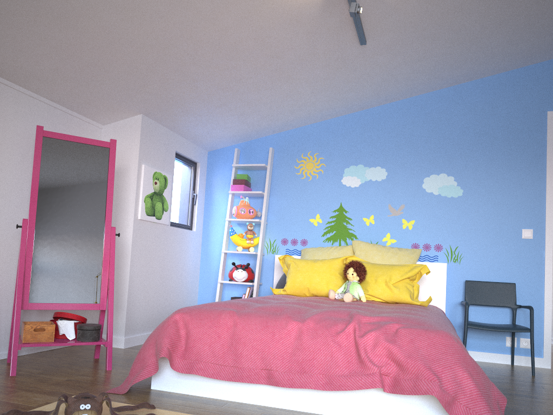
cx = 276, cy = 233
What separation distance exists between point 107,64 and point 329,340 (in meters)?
2.19

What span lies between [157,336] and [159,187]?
1868 millimetres

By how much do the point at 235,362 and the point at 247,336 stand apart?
14 centimetres

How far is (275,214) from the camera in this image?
4684 mm

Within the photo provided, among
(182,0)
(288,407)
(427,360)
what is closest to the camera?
(427,360)

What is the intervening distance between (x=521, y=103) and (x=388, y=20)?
1759 mm

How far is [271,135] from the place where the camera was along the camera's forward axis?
477cm

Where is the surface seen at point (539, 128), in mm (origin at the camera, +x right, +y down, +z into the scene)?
(2224, -892, 4047)

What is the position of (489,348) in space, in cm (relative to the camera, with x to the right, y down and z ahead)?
(178, 97, 402)

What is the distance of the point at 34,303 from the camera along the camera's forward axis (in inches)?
113

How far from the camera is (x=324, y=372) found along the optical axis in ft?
7.26

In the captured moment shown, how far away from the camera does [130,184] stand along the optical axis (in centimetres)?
379

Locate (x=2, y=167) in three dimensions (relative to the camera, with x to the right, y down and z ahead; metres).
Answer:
(-1.73, -0.42, 3.02)

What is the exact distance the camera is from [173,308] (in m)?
4.39

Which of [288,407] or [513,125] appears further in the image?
[513,125]

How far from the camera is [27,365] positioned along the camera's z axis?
9.64ft

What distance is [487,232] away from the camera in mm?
4095

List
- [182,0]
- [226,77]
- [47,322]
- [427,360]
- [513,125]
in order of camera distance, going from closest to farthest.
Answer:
[427,360] < [182,0] < [47,322] < [226,77] < [513,125]

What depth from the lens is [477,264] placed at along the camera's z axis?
4097 millimetres

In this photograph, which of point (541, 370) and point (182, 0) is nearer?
point (182, 0)

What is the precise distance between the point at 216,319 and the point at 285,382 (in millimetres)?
517

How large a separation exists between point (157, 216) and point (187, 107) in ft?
3.10

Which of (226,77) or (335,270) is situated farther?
(335,270)
